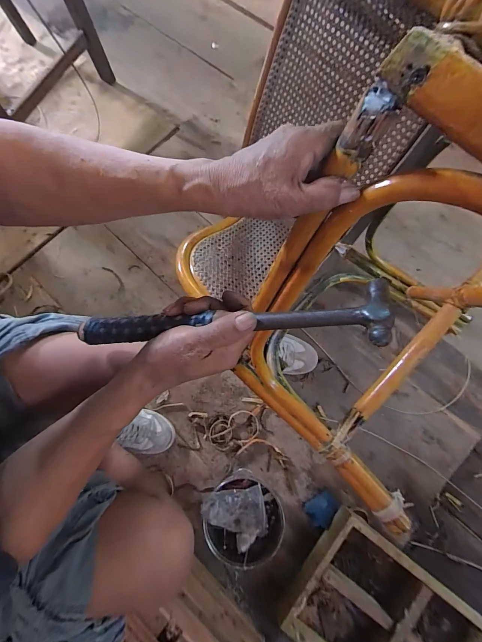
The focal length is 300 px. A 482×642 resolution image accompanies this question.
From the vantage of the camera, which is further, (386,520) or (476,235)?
(476,235)

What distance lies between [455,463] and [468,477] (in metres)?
0.051

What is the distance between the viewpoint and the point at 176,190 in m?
0.248

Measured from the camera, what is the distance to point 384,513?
1.459 feet

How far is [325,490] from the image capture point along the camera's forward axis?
700 mm

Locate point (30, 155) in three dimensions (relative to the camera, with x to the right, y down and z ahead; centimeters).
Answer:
(-16.4, -12.9, 23.3)

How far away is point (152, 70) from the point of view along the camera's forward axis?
106.7 cm

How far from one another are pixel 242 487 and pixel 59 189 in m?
0.646

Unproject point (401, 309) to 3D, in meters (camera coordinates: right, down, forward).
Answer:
(0.422, -0.029, 0.788)

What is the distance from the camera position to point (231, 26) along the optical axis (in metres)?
1.103

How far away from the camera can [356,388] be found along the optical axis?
0.744m

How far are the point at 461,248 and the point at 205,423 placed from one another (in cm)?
81.9

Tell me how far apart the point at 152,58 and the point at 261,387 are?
4.037 feet

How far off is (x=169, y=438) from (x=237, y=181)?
0.626 meters

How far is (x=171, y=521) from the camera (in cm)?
41.5

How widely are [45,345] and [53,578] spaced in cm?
25.9

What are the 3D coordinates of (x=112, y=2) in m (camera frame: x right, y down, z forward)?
(-0.495, -1.226, 1.151)

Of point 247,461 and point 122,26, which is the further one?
point 122,26

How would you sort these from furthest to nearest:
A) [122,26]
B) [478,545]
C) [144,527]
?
[122,26]
[478,545]
[144,527]

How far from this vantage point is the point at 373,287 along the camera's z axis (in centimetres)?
23.1

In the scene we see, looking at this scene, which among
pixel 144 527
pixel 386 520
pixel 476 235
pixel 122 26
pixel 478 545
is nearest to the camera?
pixel 144 527

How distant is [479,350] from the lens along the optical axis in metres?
0.766

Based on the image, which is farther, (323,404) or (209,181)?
(323,404)
